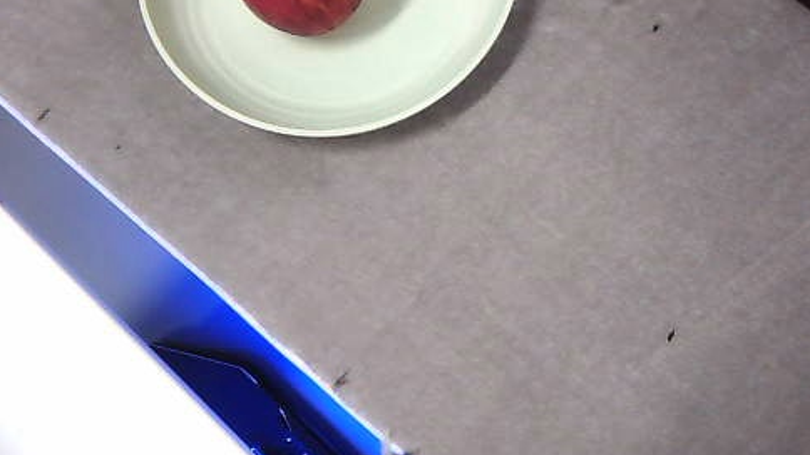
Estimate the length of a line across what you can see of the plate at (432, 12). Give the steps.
Real size ≈ 17.6 cm
Opposite edges: (151, 35), (497, 35)
Apparent size = 497 - 151 = 346 px
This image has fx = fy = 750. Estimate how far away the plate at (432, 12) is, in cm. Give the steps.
Depth = focal length * real size / apparent size = 750 * 17.6 / 346 = 38.2 cm
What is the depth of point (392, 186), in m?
0.392
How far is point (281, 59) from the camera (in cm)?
40.3
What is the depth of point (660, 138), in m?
0.388
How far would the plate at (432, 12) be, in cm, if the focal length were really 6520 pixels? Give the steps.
Depth = focal length * real size / apparent size = 6520 * 17.6 / 346 = 331.7 cm
